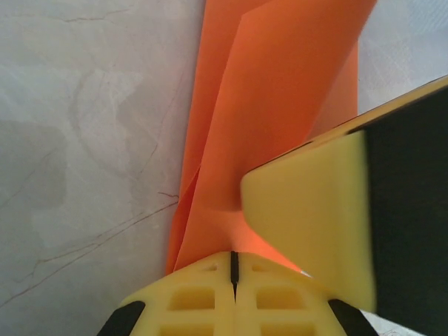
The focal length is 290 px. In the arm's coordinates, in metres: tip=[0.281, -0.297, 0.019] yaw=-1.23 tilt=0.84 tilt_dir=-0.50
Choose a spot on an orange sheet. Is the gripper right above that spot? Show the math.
Orange sheet: pixel (278, 39)
Where the gripper would land: (235, 269)
Offset right in the picture ≈ 0.021 m
Offset up in the picture ≈ 0.082 m
Picture right, in the arm's axes = (cos(yaw), sin(yaw)) = (cos(-1.23), sin(-1.23)) = (0.334, -0.942)
Picture up, in the arm's axes = (-sin(yaw), cos(yaw)) = (0.942, 0.334)
Move = offset right × picture right + offset up × picture up = 0.021 × (0.334, -0.942) + 0.082 × (0.942, 0.334) = (0.084, 0.008) m
Target = tip + move = (0.281, -0.297) + (0.084, 0.008) = (0.365, -0.289) m
Length of the move = √(0.084² + 0.008²) = 0.084 m
Lined up (within 0.02 m)? 0.084 ≥ 0.02, so no
